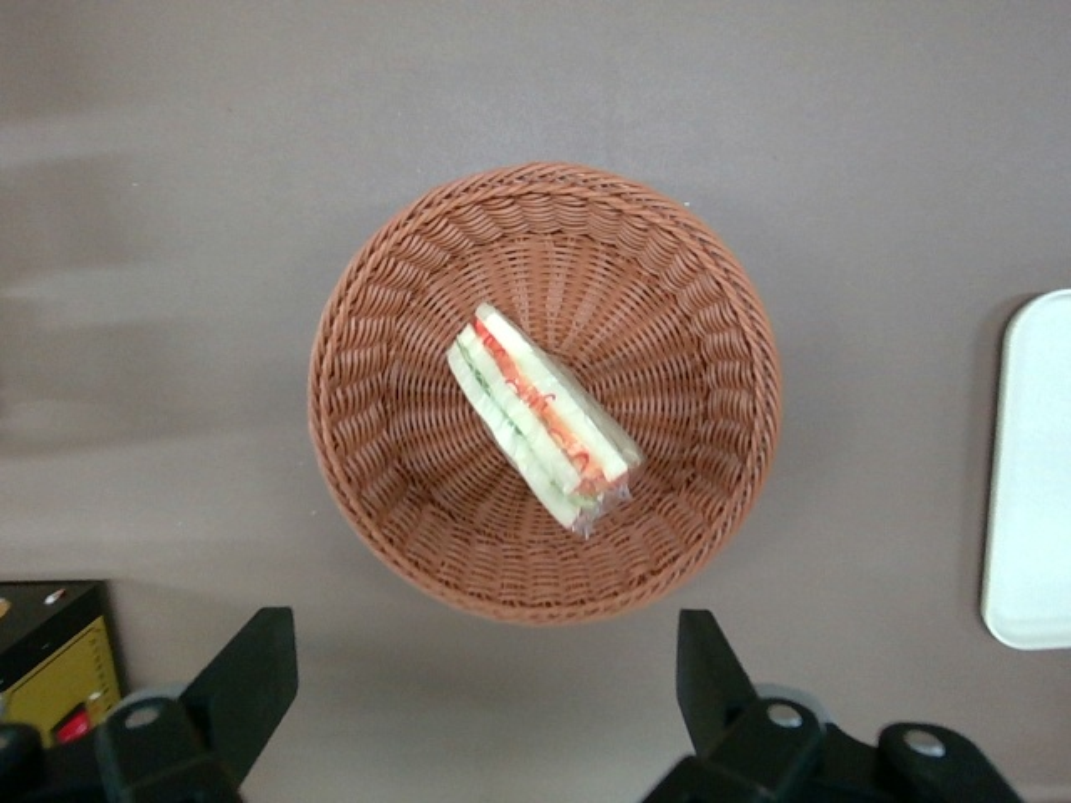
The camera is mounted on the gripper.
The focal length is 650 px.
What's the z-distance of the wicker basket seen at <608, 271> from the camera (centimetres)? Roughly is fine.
Approx. 42 cm.
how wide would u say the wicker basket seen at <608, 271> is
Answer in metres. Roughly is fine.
Approx. 0.29 m.
